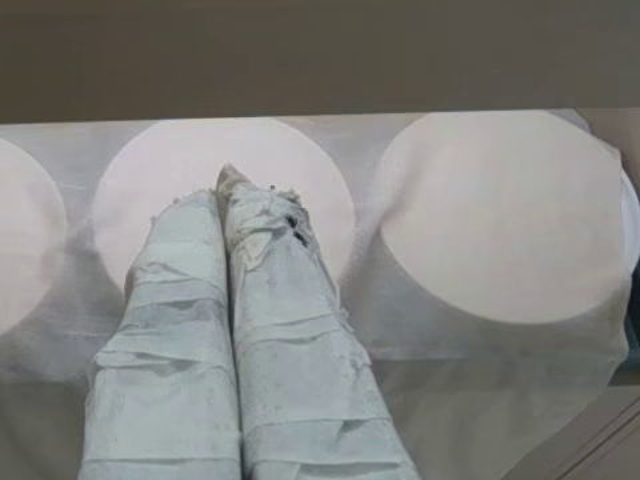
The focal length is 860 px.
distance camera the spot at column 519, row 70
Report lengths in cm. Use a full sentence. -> Relative to the camera, the spot at column 519, row 70 sits at a depth of 45.7 cm.
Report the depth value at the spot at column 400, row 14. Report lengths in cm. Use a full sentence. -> The camera is separated from the spot at column 400, row 14 by 40.3 cm.
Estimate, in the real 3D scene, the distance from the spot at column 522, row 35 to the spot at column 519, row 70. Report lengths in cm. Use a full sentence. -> The spot at column 519, row 70 lies at a distance from the spot at column 522, row 35 of about 2.8 cm.
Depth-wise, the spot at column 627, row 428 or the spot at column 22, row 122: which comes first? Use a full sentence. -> Of the spot at column 627, row 428 and the spot at column 22, row 122, the camera is closer to the spot at column 22, row 122.
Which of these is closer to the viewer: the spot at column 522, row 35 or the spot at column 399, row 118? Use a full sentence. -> Looking at the spot at column 522, row 35 and the spot at column 399, row 118, what sits nearer the lens is the spot at column 522, row 35.
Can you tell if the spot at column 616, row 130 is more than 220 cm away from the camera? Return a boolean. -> false
